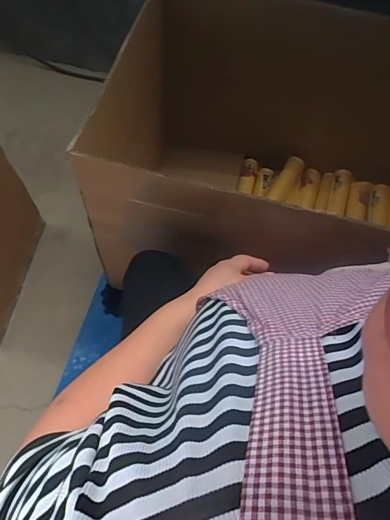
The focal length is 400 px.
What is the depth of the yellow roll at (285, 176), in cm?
136.5
